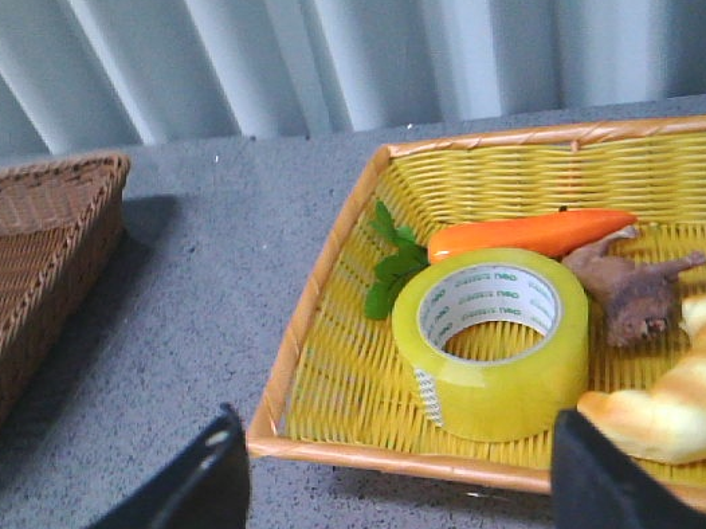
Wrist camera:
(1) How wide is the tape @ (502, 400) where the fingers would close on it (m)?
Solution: 0.102 m
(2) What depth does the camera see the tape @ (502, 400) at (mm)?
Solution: 338 mm
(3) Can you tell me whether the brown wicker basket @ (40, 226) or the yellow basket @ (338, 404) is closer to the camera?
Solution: The yellow basket
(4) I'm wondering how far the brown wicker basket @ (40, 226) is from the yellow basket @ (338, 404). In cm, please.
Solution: 42.9 cm
